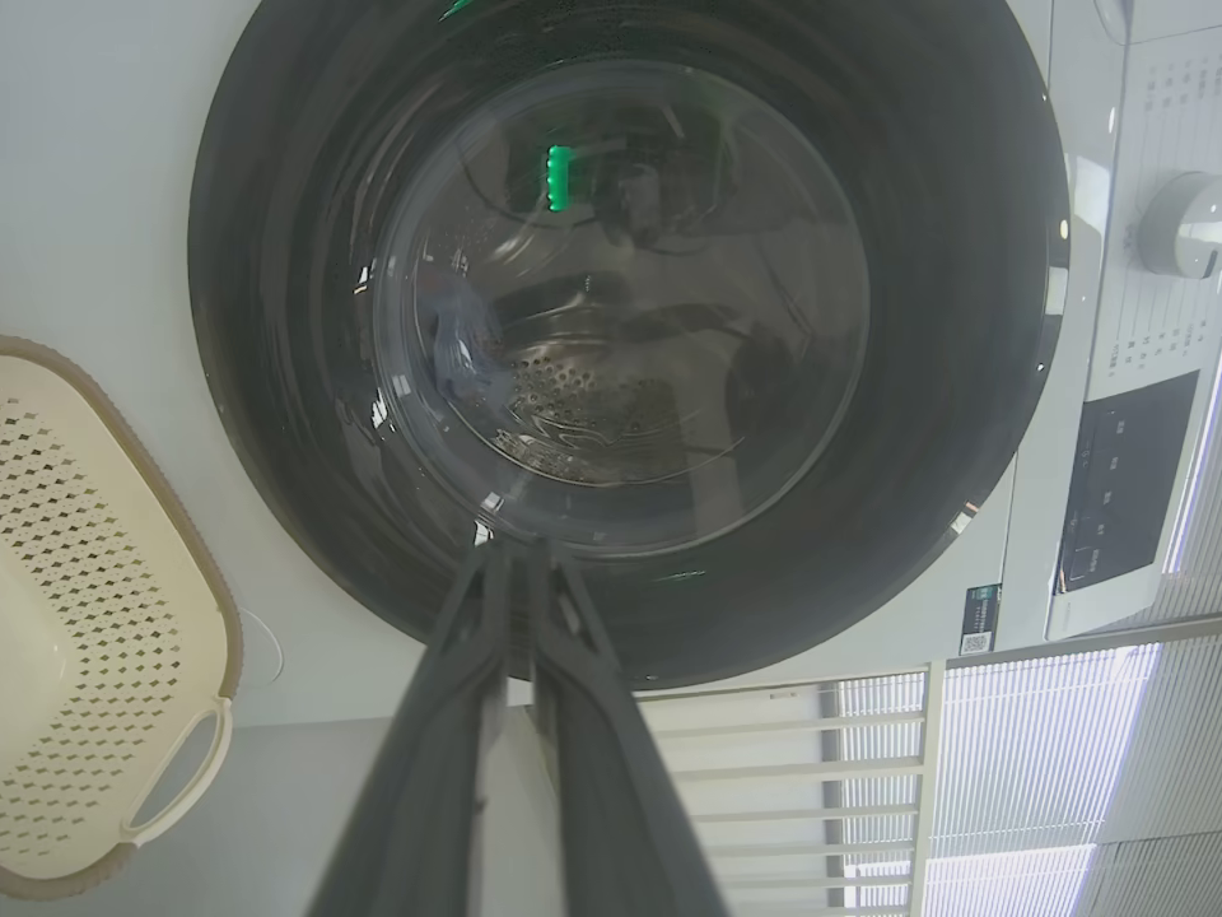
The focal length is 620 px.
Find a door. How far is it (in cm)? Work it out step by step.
Location: (295, 254)
Edge pixels: (199, 344), (1046, 344)
Apparent size = 1046 − 199 = 847 px
True size ≈ 47.4 cm
Distance = focal length × true size ÷ apparent size = 620 × 47.4 ÷ 847 = 34.7 cm
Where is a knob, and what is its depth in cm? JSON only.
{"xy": [1186, 223], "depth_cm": 31.5}
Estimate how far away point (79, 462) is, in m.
0.419
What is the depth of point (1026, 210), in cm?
29.0
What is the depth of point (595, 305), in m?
0.381
